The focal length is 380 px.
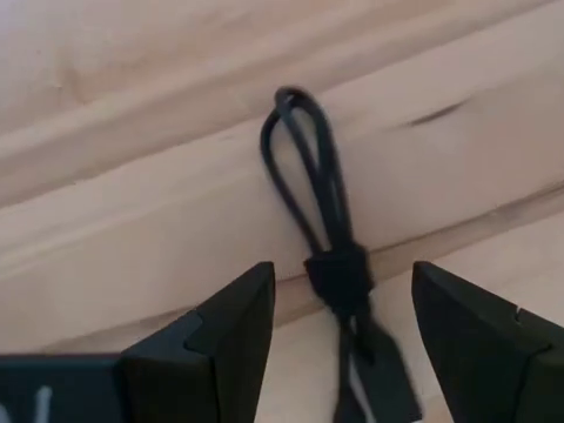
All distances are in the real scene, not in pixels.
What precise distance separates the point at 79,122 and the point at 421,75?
0.119 m

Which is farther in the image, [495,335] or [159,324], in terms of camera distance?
[159,324]

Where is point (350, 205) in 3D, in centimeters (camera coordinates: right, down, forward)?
(2.4, -0.2, 13.0)

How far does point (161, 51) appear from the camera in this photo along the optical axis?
0.441 ft

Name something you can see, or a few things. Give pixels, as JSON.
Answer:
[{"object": "black USB cable", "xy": [327, 254]}]

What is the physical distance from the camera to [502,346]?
0.204 ft

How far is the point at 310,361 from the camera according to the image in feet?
0.421

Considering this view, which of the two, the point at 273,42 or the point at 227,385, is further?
the point at 273,42

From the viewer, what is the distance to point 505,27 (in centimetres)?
12.9

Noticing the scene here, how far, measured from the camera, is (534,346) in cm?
5.8

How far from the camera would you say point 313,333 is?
0.129 m

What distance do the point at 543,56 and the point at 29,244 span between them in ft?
0.623

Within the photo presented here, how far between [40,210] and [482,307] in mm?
137

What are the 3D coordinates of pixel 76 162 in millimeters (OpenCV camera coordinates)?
(-69, -16, 134)

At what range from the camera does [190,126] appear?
133 millimetres

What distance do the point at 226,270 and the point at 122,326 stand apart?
0.128 feet

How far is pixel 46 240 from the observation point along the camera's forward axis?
0.133 metres

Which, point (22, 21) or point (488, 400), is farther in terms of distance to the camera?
point (22, 21)
